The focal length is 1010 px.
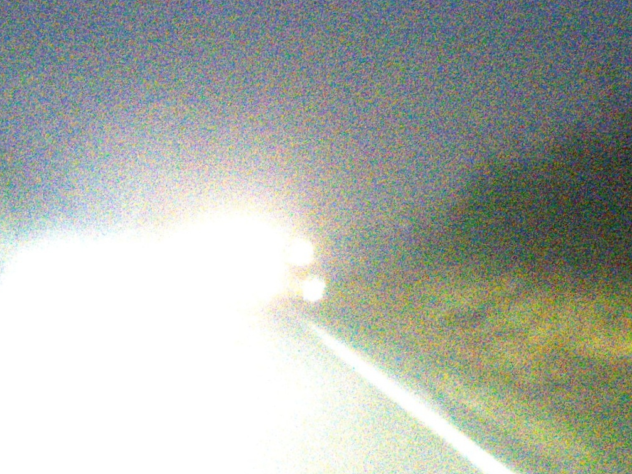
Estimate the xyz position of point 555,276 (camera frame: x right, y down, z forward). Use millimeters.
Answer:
(5705, 903, 24535)

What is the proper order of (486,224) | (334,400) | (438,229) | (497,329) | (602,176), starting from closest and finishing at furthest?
(334,400) → (497,329) → (602,176) → (486,224) → (438,229)

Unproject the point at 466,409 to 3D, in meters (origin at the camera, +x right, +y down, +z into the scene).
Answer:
(1.60, 1.74, 10.82)

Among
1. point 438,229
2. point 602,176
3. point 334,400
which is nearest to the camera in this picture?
point 334,400

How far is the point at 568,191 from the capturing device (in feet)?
78.2

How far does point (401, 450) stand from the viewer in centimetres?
855

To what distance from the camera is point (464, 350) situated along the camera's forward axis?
2242 cm

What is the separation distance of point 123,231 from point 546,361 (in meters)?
43.6

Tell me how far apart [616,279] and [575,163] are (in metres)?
5.03

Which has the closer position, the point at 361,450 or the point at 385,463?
the point at 385,463

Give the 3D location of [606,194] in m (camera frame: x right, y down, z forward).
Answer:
(6.60, -0.91, 23.48)

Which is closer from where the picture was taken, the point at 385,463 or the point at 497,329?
the point at 385,463

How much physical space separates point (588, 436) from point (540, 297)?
1357cm

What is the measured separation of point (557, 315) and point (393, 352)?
4.20 metres

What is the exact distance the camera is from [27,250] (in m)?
51.1

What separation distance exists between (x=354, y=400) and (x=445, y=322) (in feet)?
52.9

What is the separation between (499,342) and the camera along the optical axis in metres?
21.6

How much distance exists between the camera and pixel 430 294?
33.5 metres

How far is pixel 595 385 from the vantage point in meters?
14.1

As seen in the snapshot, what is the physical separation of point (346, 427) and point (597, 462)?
7.91ft

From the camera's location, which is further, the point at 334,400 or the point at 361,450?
the point at 334,400

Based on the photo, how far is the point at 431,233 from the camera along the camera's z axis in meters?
37.8

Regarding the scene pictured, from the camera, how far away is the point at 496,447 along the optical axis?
861cm
